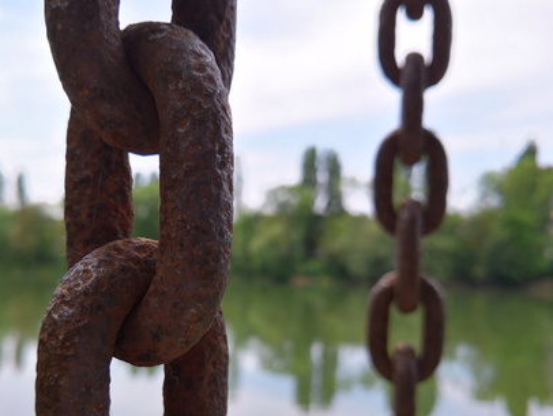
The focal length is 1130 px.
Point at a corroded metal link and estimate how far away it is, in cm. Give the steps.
Position in the image: (183, 194)
Edge pixels: (175, 358), (185, 30)
Span in pixels = √((185 - 175)² + (358 - 30)²) = 328 px
Physical span ≈ 5.2 cm
Distance = focal length × physical span / span in pixels = 1130 × 5.2 / 328 = 17.9 cm
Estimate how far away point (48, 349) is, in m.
0.182
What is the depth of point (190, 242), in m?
0.178
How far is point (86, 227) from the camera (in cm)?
19.9
